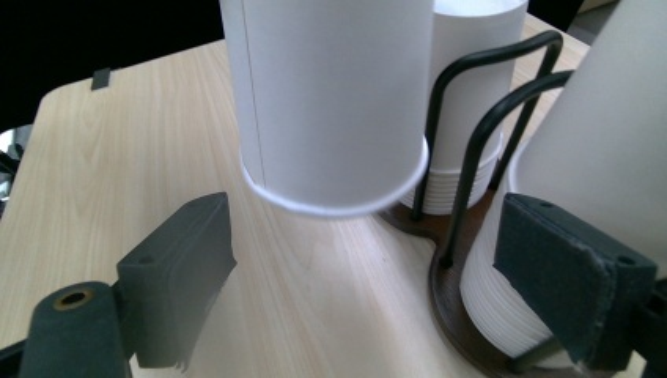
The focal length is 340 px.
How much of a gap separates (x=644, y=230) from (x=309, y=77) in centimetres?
9.8

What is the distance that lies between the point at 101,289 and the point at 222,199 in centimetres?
3.5

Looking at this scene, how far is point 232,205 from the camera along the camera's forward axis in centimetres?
28.0

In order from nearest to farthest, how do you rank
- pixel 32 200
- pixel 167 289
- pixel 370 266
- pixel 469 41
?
pixel 167 289
pixel 469 41
pixel 370 266
pixel 32 200

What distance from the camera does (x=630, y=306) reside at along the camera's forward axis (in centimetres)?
6.2

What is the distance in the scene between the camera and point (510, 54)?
0.15m

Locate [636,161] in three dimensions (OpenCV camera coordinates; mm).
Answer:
(74, -7, 83)

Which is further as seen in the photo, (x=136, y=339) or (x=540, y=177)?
(x=540, y=177)

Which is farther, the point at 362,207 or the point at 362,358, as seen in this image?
the point at 362,358

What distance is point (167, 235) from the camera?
73mm

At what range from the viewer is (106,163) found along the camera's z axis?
0.33 metres

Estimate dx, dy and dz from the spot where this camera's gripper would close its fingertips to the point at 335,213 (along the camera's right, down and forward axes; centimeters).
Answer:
(-0.8, 0.2, 0.0)

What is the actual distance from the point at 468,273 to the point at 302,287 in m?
0.10

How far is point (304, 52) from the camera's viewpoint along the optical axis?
8.8 cm

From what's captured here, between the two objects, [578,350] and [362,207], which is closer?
[578,350]

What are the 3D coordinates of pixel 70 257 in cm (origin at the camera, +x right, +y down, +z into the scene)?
(-20.4, 5.4, 26.4)

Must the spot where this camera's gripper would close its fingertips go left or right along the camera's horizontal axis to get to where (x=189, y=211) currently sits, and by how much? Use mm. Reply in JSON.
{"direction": "left", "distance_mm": 44}

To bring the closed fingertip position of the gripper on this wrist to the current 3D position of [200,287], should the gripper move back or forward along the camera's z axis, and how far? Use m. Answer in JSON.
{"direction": "back", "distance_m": 0.036}

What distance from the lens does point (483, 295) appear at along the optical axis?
0.17 metres

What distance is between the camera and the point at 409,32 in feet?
0.30

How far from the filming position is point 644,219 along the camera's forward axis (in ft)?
0.29

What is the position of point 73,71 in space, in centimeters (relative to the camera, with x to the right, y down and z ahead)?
(-70.0, -31.4, 91.4)

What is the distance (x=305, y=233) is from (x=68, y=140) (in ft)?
0.96

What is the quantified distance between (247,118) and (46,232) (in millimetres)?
281

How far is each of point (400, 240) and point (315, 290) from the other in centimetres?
6.9

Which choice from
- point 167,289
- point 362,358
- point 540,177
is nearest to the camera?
point 167,289

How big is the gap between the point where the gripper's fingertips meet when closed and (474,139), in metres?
0.06
